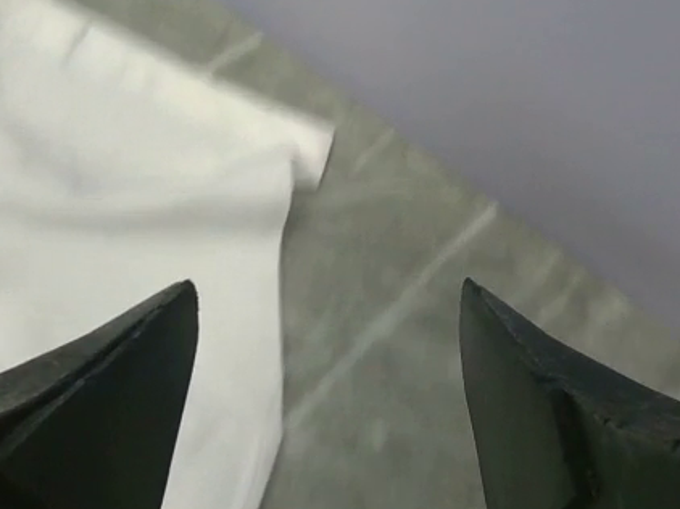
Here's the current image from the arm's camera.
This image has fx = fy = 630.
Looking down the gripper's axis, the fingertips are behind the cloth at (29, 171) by 10.4 centimetres.
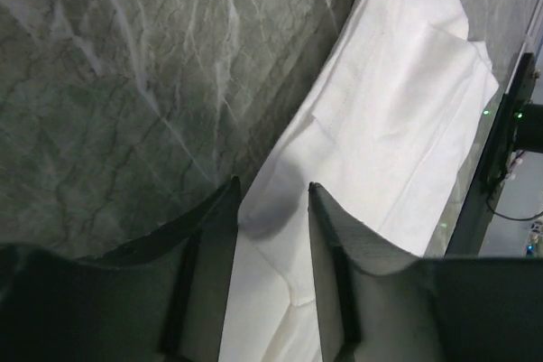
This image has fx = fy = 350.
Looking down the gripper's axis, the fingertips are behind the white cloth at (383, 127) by 6.1 centimetres.
